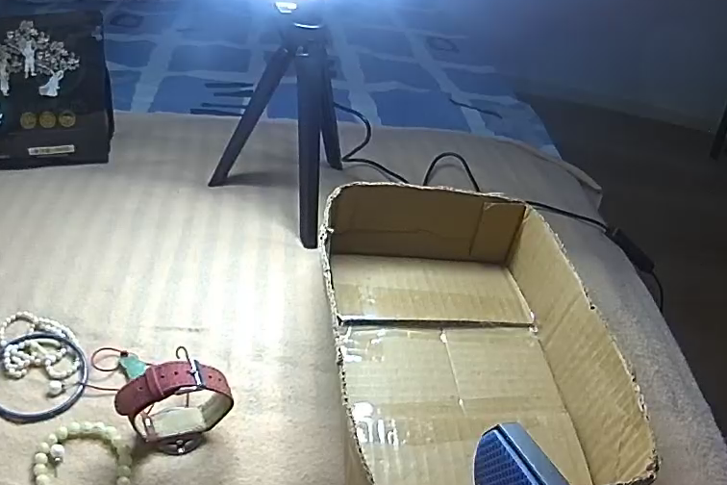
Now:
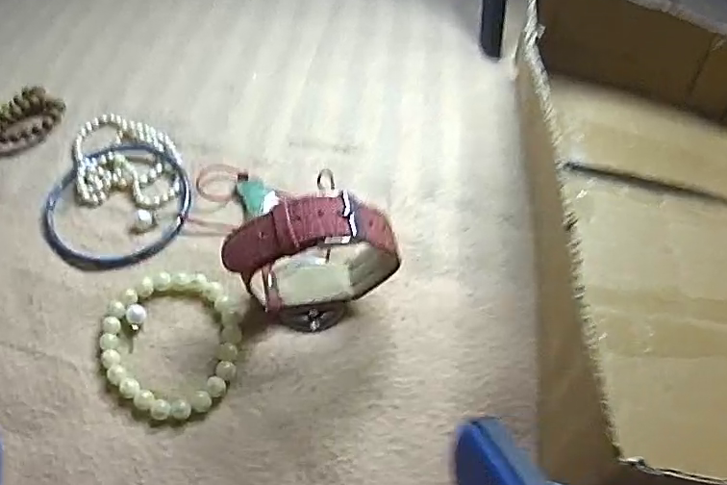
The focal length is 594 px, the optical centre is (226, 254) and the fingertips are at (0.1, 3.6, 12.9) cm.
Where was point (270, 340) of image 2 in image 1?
[152, 462]
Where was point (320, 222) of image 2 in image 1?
[176, 378]
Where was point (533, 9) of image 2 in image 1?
[328, 212]
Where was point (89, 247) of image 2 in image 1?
[18, 407]
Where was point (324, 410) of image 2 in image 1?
out of view
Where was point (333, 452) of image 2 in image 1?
out of view
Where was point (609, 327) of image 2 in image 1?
[396, 429]
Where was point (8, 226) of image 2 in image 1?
out of view
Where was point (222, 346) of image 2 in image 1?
[119, 468]
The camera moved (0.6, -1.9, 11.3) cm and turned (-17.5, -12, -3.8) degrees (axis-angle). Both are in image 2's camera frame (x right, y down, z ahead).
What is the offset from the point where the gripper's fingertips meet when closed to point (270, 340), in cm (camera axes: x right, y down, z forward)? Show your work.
Same point in image 1: (152, 462)
Lens distortion: too large to triangulate
Depth ≈ 23.2 cm
Right of the camera = (x - centre x) · depth / focal length = (270 - 226) · 23.2 / 594 = 1.7 cm
Down from the camera = (y - centre y) · depth / focal length = (340 - 254) · 23.2 / 594 = 3.4 cm
From the fingertips = (right, down, depth) - fingertips = (1.7, 3.4, 23.2) - (0.1, 3.6, 12.9) = (1.6, -0.2, 10.3) cm
Between the fingers? no
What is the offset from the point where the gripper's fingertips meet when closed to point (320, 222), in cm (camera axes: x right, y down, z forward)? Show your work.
Same point in image 1: (176, 378)
Lens distortion: too large to triangulate
Depth ≈ 19.6 cm
Right of the camera = (x - centre x) · depth / focal length = (320 - 226) · 19.6 / 594 = 3.1 cm
Down from the camera = (y - centre y) · depth / focal length = (222 - 254) · 19.6 / 594 = -1.1 cm
From the fingertips = (right, down, depth) - fingertips = (3.1, -1.1, 19.6) - (0.1, 3.6, 12.9) = (3.0, -4.7, 6.7) cm
Between the fingers? no
